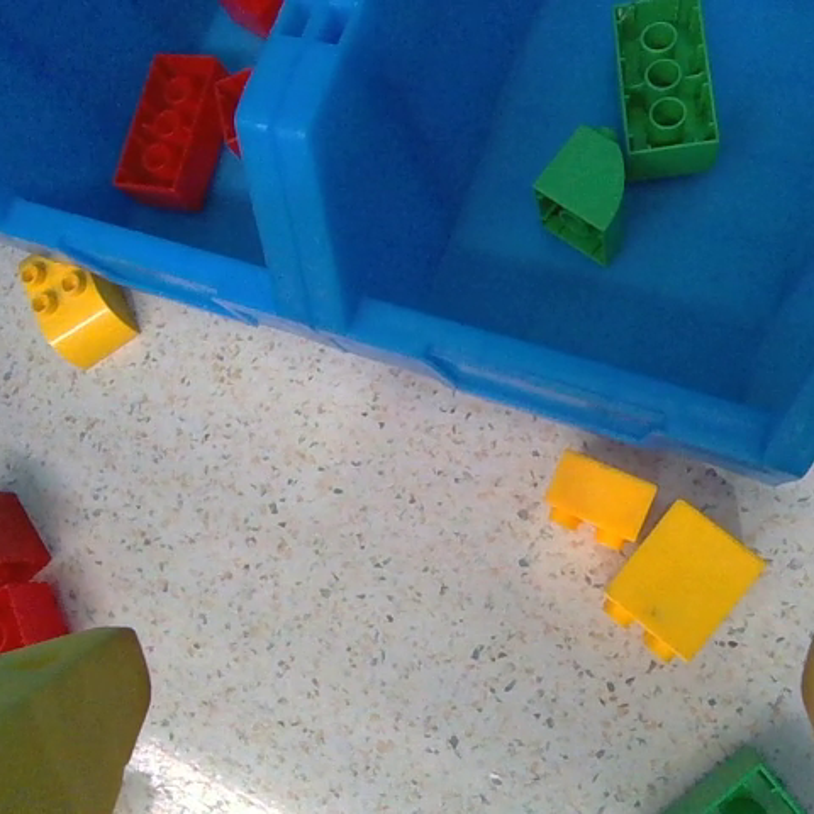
Of the yellow lego at (689, 572) and the slim green brick at (741, 787), which one is farther from the gripper's fingertips?
Answer:
The slim green brick.
Which item is farther from the fingertips of the robot's gripper, the green lego at (667, 89) or the smooth blue plastic tray at (372, 228)?
Answer:
The green lego.
